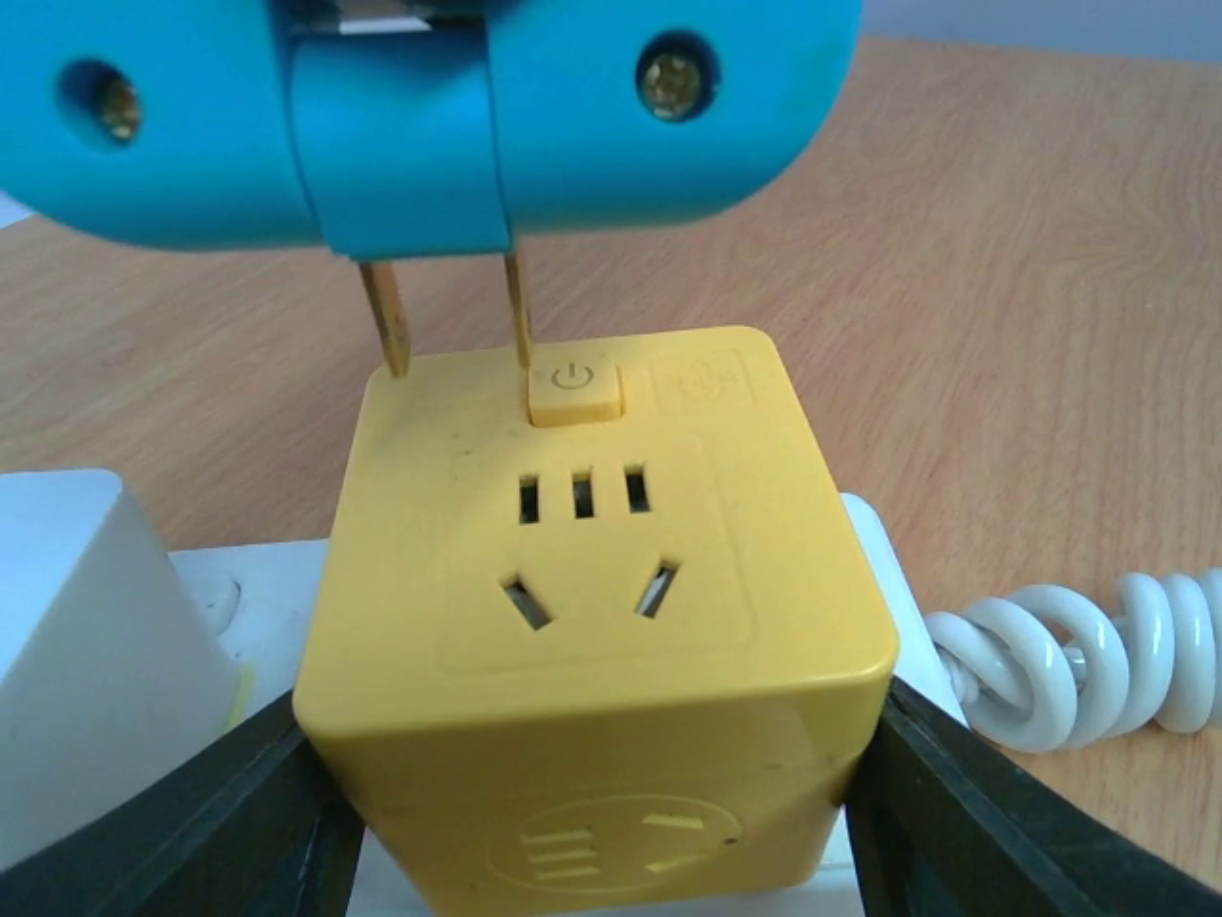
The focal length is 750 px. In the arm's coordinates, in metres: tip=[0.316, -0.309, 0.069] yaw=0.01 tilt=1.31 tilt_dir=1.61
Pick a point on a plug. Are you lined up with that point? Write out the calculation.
Plug: pixel (596, 669)
Where the gripper would land if lowered straight down: (609, 717)
Error right in the image: about 0.002 m
Error up in the image: about -0.011 m, after correcting for the viewing angle (in raw pixels, the point is above the landing spot)
Image right, in the arm's axes = (cos(yaw), sin(yaw)) = (cos(0.01), sin(0.01)) = (1.000, 0.010)
Image up, in the arm's axes = (-sin(yaw), cos(yaw)) = (-0.010, 1.000)
Move = error right * image right + error up * image up = 0.002 * (1.000, 0.010) + (-0.011) * (-0.010, 1.000) = (0.002, -0.011) m
Goal = tip + move = (0.316, -0.309) + (0.002, -0.011) = (0.318, -0.320) m
Distance to move = sqrt(0.002^2 + (-0.011)^2) = 0.011 m
Lined up (within 0.02 m)? 0.011 < 0.02, so yes
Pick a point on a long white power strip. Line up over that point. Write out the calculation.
Long white power strip: pixel (252, 591)
Where the gripper would land if lowered straight down: (609, 717)
Error right in the image: about -0.078 m
Error up in the image: about 0.047 m
Image right, in the arm's axes = (cos(yaw), sin(yaw)) = (cos(0.01), sin(0.01)) = (1.000, 0.010)
Image up, in the arm's axes = (-sin(yaw), cos(yaw)) = (-0.010, 1.000)
Move = error right * image right + error up * image up = -0.078 * (1.000, 0.010) + 0.047 * (-0.010, 1.000) = (-0.078, 0.046) m
Goal = tip + move = (0.316, -0.309) + (-0.078, 0.046) = (0.238, -0.263) m
Distance to move = sqrt((-0.078)^2 + 0.046^2) = 0.091 m
Lined up already (within 0.02 m)? 0.091 >= 0.02, so no
